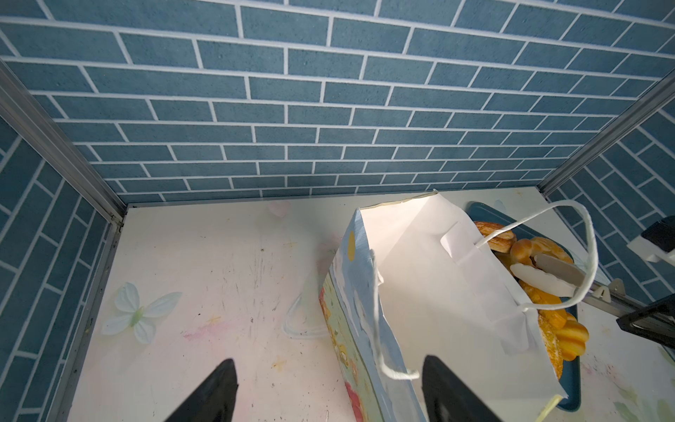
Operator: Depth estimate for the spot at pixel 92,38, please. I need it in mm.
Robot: 305
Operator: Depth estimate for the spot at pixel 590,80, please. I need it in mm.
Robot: 498
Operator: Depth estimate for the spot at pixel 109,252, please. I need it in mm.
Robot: 486
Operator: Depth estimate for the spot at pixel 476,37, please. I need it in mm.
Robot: 384
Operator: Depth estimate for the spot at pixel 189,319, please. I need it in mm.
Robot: 424
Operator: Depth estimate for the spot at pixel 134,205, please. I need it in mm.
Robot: 534
